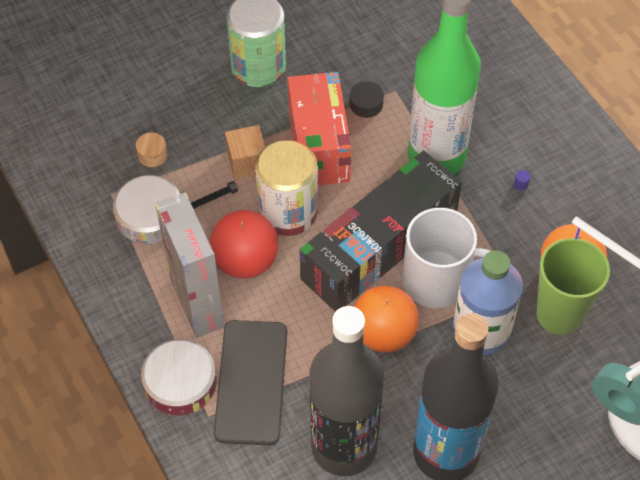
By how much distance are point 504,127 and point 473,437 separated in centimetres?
51.3

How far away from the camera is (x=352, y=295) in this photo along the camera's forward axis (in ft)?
5.127

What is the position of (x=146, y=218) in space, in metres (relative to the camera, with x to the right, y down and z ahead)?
(-0.214, -0.026, 1.598)

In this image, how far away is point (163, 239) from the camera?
1.499m

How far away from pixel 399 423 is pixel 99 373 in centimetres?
100.9

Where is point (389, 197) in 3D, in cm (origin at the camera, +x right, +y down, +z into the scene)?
(8.4, -5.1, 156.7)

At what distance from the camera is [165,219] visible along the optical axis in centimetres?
143.4

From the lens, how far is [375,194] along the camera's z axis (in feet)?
5.148

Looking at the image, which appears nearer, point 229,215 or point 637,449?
point 637,449

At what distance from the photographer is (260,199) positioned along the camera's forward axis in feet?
5.196

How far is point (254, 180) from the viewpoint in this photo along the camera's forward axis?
1.670 m

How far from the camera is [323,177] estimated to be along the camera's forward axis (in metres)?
1.651

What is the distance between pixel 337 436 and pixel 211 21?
70.1cm

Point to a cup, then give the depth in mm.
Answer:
[570,276], 1411 mm

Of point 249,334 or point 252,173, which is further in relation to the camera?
point 252,173

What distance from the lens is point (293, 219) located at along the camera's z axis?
158.9 cm

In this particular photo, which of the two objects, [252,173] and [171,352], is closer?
[171,352]

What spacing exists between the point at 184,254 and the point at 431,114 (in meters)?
0.361
